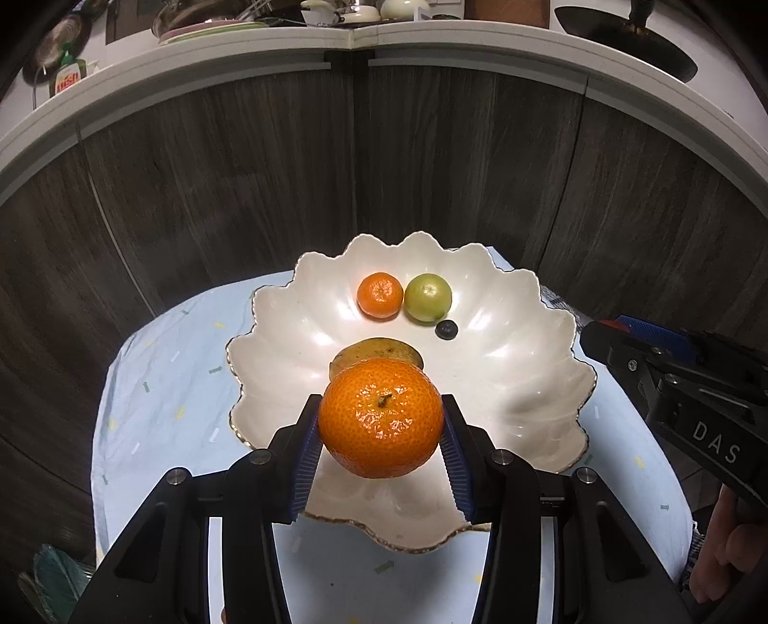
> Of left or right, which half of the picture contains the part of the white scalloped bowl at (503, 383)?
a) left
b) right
b
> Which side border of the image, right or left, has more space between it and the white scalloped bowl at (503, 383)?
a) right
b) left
b
